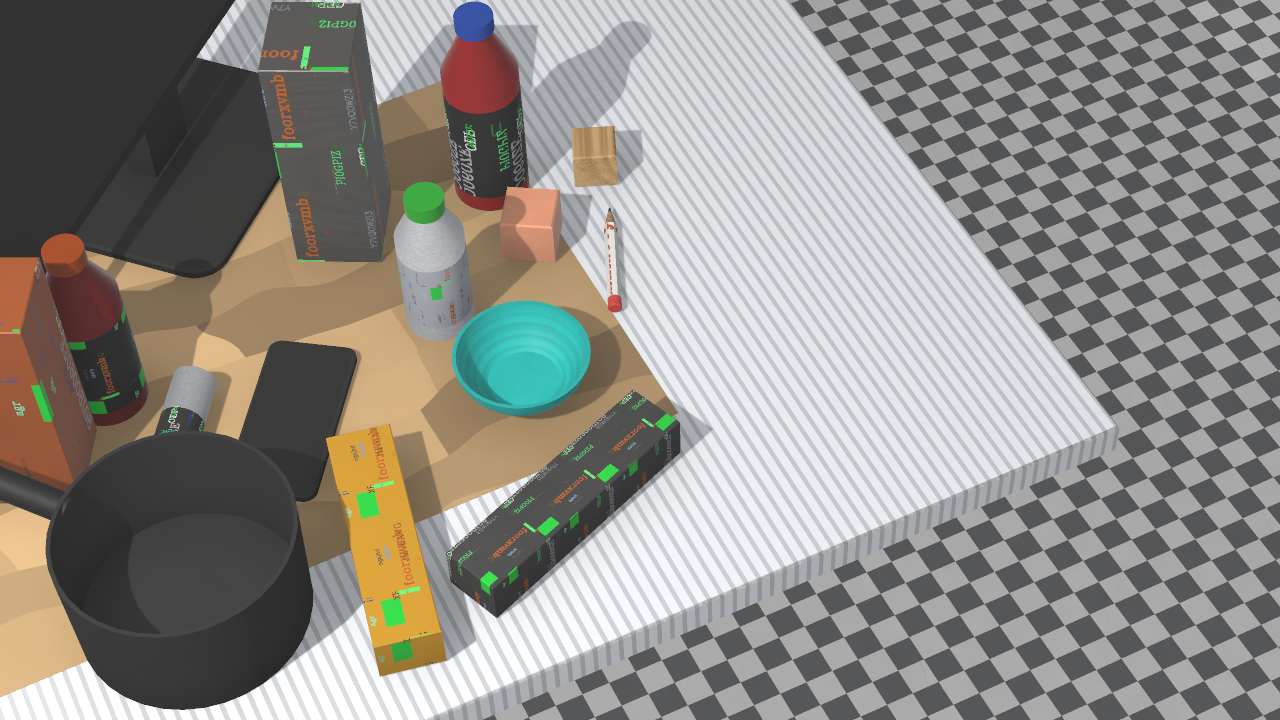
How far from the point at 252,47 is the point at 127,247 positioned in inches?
9.70

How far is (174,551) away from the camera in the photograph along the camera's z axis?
1.742 m

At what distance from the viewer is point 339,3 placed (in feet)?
5.901

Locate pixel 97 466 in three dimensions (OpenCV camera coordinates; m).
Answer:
(-0.374, 0.073, 1.680)

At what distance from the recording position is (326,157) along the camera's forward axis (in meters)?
1.824

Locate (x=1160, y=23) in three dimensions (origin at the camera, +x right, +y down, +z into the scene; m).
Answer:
(0.717, -0.464, 3.356)

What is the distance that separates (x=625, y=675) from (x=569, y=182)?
35.71 inches

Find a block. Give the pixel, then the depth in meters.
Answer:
(531, 224), 1.880 meters

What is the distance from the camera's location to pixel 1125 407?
293.9 cm

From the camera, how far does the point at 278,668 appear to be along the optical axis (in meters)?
1.678

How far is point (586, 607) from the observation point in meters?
1.706

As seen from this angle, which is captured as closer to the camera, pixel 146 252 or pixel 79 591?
pixel 79 591

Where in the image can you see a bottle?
(483, 111)

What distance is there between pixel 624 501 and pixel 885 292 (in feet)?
0.921

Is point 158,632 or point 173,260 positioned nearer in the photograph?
point 158,632

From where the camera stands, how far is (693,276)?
189.7 cm

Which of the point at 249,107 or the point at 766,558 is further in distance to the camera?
the point at 249,107

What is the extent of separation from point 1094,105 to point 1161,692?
0.911m

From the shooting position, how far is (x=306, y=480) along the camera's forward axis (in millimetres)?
1773
